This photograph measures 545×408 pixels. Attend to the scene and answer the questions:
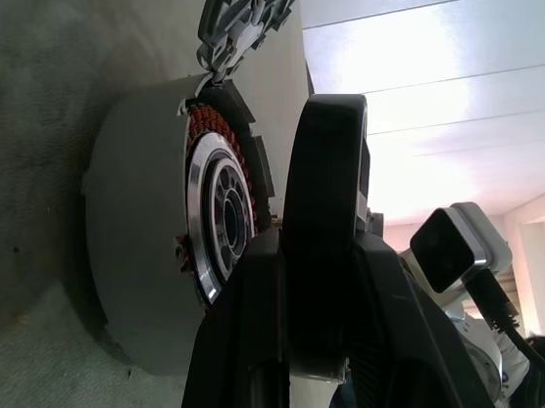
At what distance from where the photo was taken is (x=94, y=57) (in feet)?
0.357

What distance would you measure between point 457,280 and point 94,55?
8.36 inches

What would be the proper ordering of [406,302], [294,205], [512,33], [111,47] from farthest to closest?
[512,33], [111,47], [294,205], [406,302]

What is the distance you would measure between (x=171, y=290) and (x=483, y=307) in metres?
0.188

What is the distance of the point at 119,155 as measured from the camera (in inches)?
3.80

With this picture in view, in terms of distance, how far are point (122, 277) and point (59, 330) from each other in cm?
1.8

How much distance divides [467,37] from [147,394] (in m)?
1.142

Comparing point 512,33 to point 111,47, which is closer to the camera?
point 111,47

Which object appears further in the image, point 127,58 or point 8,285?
point 127,58

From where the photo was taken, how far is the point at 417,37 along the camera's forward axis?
0.978 metres

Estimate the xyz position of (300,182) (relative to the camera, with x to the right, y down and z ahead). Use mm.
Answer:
(6, -5, 86)

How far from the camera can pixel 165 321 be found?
0.094m

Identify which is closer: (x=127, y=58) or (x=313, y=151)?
(x=313, y=151)

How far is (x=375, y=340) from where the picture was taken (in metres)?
0.061

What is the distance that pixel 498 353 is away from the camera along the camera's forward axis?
270 mm

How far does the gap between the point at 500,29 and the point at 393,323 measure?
3.811 feet

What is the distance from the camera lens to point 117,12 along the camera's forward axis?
0.122 meters

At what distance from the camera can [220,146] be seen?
12.6 centimetres

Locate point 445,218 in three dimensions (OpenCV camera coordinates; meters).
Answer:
(0.102, 0.009, 0.225)

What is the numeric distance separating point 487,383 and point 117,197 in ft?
0.962

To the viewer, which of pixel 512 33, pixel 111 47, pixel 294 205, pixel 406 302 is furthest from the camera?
pixel 512 33

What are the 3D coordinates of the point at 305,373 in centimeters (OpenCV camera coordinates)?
(0.7, 3.9, 8.7)

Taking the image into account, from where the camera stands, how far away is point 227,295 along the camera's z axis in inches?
2.93
